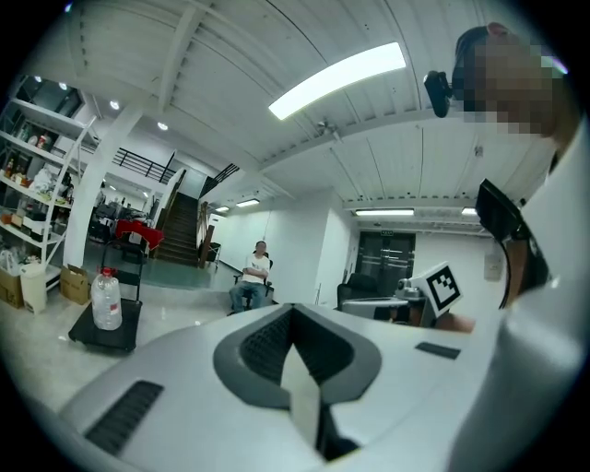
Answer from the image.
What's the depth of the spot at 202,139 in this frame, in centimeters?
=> 176.7 centimeters
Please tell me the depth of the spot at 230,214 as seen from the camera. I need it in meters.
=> 6.149 meters
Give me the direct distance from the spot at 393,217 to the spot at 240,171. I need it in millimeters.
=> 4456 millimeters
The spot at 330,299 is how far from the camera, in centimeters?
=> 314.7 centimeters
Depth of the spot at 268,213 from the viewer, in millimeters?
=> 4161 millimeters
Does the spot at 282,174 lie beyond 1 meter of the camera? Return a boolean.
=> True
